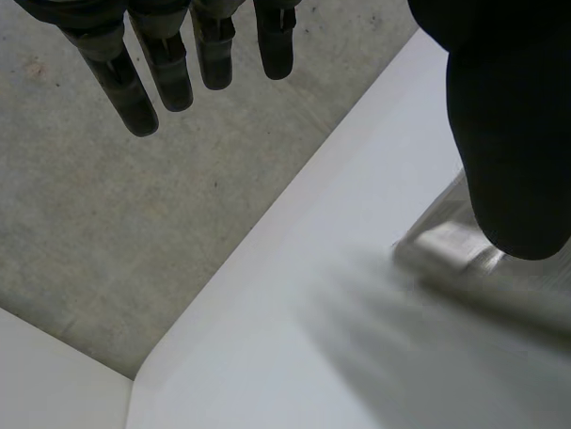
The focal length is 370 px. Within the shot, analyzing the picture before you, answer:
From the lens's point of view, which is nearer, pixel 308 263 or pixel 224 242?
pixel 308 263

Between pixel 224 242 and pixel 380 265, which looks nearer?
pixel 380 265

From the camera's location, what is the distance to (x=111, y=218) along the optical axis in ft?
1.97

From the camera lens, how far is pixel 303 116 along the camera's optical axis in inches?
26.26

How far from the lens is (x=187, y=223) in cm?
63.6

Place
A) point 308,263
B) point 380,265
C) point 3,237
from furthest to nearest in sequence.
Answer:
point 3,237
point 308,263
point 380,265

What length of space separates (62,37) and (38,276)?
0.37 metres

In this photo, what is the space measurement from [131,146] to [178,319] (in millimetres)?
307

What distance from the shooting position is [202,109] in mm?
615

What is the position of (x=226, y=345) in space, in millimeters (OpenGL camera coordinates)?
(-69, -154, -430)

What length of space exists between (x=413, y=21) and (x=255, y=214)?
47.8cm

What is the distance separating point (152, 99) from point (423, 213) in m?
0.47

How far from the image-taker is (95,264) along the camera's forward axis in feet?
1.98

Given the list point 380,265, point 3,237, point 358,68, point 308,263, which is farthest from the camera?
point 358,68

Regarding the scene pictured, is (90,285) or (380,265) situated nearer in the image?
(380,265)

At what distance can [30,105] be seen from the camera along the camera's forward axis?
1.780 feet

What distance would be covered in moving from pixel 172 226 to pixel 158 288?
0.11 meters

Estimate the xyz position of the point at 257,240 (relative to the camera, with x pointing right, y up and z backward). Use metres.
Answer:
(-0.046, -0.042, -0.605)

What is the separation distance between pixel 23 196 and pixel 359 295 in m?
0.53

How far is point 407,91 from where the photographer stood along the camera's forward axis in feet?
1.70

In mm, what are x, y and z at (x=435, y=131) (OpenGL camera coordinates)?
(157, 87, -386)

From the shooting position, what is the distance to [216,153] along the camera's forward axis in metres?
0.63

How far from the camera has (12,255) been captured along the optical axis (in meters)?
0.57
